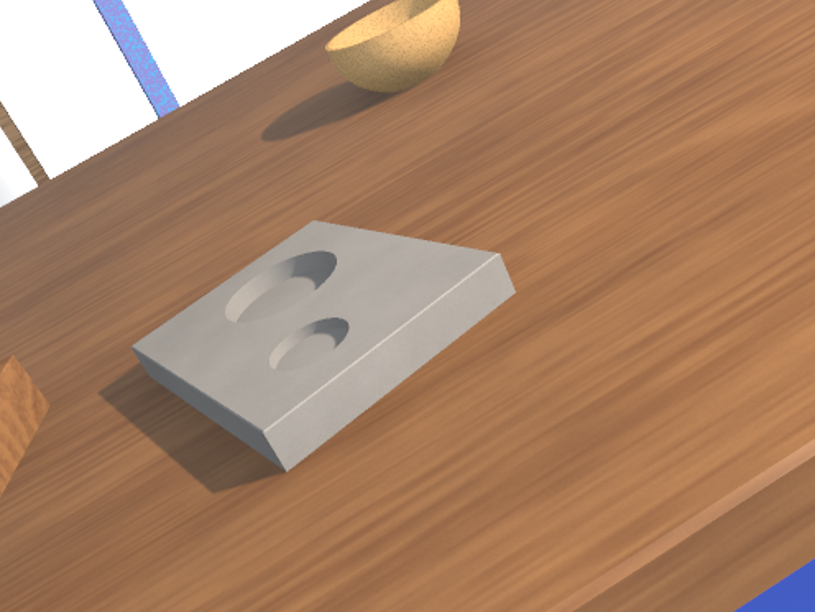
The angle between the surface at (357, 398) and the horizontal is 90°.
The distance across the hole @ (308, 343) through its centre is 3 centimetres.
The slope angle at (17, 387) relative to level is 90°.
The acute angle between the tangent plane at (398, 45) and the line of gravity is 7°.
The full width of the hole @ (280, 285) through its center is 5 centimetres.
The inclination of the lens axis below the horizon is 25°.
